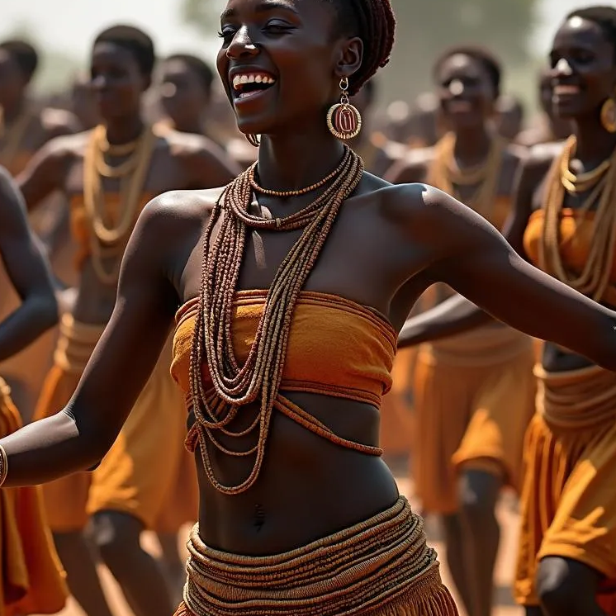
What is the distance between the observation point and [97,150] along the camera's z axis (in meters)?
13.9

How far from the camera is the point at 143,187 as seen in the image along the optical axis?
44.2ft

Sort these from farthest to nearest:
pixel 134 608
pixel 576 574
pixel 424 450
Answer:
1. pixel 424 450
2. pixel 134 608
3. pixel 576 574

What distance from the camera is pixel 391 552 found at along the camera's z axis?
248 inches

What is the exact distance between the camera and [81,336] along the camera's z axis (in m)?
13.2

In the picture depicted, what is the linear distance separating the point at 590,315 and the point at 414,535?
1.96 feet

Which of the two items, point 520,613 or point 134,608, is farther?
point 520,613

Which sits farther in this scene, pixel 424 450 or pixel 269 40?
pixel 424 450

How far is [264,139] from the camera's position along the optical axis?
6.85 metres

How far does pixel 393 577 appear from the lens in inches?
248

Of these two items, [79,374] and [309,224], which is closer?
[309,224]

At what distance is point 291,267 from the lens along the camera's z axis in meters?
6.43

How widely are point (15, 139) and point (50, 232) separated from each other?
6137 mm

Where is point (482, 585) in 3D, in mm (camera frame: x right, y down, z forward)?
(764, 1216, 13331)

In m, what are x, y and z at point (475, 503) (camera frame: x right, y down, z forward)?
(0.73, 0.85, 13.25)

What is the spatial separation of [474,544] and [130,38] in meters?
2.90

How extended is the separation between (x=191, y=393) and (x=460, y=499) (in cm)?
698

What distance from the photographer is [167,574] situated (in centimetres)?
1529

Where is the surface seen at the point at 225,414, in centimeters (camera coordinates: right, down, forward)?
(-17, 23, 641)

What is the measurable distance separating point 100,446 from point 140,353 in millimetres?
228

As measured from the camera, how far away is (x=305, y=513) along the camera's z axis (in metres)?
6.33

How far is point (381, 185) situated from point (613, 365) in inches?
26.3

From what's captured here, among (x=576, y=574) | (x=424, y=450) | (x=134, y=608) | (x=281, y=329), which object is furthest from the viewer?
(x=424, y=450)
